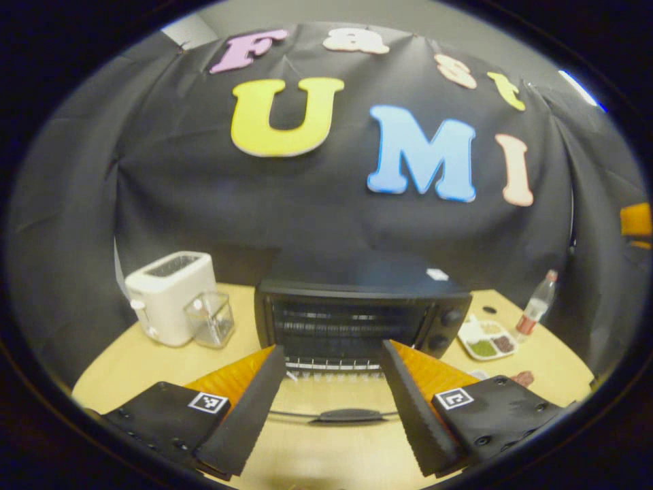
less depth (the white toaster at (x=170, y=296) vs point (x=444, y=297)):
point (x=444, y=297)
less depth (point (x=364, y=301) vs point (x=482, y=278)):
point (x=364, y=301)
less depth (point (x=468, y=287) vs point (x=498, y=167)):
point (x=498, y=167)
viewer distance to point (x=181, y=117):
505 mm
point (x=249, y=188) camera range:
571 mm
